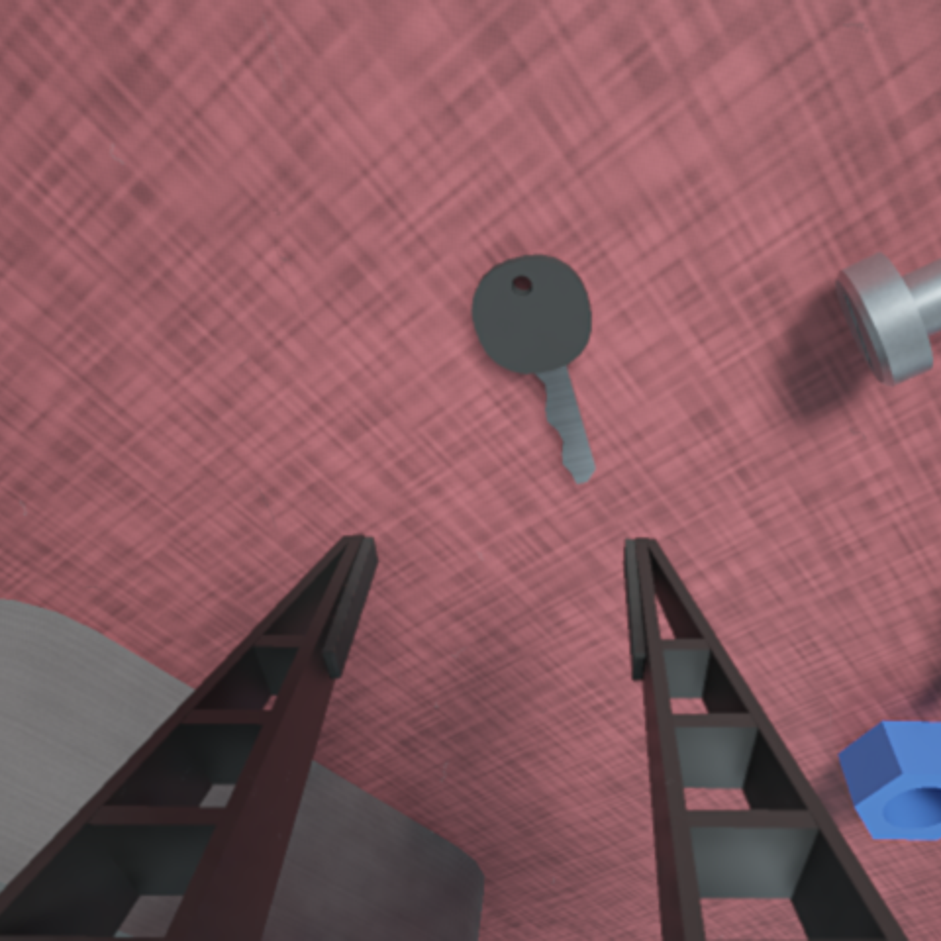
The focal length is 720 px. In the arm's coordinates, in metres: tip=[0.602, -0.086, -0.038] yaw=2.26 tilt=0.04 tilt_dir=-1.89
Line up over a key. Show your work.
Key: pixel (540, 340)
Spot straight below the gripper: (527, 381)
Offset right in the picture ≈ 0.003 m
Offset up in the picture ≈ 0.011 m
Picture right, in the arm's axes = (cos(yaw), sin(yaw)) = (cos(2.26), sin(2.26)) = (-0.636, 0.772)
Picture up, in the arm's axes = (-sin(yaw), cos(yaw)) = (-0.772, -0.636)
Move = offset right × picture right + offset up × picture up = 0.003 × (-0.636, 0.772) + 0.011 × (-0.772, -0.636) = (-0.010, -0.005) m
Target = tip + move = (0.602, -0.086) + (-0.010, -0.005) = (0.592, -0.091) m
Length of the move = √((-0.010)² + (-0.005)²) = 0.011 m
Lined up before moving (within 0.02 m)? 0.011 < 0.02, so yes
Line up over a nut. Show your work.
Nut: pixel (910, 765)
Spot straight below the gripper: (527, 381)
Offset right in the picture ≈ 0.102 m
Offset up in the picture ≈ -0.106 m
Picture right, in the arm's axes = (cos(yaw), sin(yaw)) = (cos(2.26), sin(2.26)) = (-0.636, 0.772)
Picture up, in the arm's axes = (-sin(yaw), cos(yaw)) = (-0.772, -0.636)
Move = offset right × picture right + offset up × picture up = 0.102 × (-0.636, 0.772) + (-0.106) × (-0.772, -0.636) = (0.017, 0.146) m
Target = tip + move = (0.602, -0.086) + (0.017, 0.146) = (0.619, 0.060) m
Length of the move = √(0.017² + 0.146²) = 0.147 m
Lined up before moving (within 0.02 m)? 0.147 ≥ 0.02, so no
